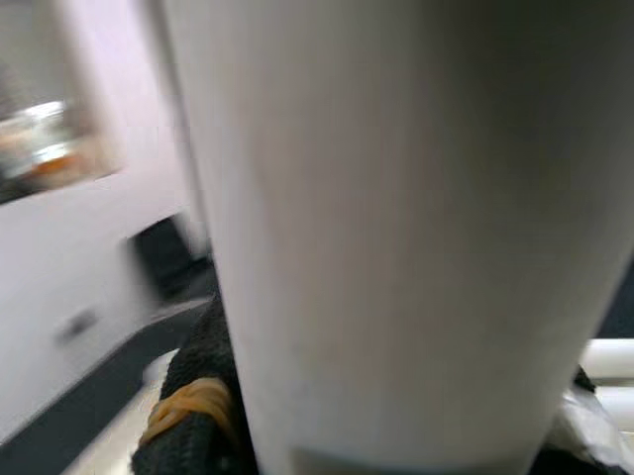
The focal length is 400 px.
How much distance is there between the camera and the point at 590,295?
5.7 centimetres

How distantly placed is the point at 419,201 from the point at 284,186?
18 millimetres

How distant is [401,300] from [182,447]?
0.04m

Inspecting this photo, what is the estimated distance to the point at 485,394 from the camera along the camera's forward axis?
0.06 metres

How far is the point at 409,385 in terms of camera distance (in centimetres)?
5.9

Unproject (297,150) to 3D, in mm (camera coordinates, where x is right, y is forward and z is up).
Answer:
(-2, 53, 11)

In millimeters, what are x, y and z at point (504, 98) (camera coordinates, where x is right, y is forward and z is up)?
(24, 50, 17)

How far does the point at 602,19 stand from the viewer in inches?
1.92

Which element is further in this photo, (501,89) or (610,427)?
(610,427)

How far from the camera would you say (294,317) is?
0.193 ft

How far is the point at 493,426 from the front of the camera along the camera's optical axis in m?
0.06

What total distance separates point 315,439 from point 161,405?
0.03m

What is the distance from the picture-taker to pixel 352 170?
0.172 ft

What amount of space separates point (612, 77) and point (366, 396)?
0.05 meters

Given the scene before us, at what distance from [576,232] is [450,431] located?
0.04m

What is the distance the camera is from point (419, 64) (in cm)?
4.9

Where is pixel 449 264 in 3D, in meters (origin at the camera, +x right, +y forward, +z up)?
(0.018, 0.054, -0.004)

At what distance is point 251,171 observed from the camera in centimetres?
5.6

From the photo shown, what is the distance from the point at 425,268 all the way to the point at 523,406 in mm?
29
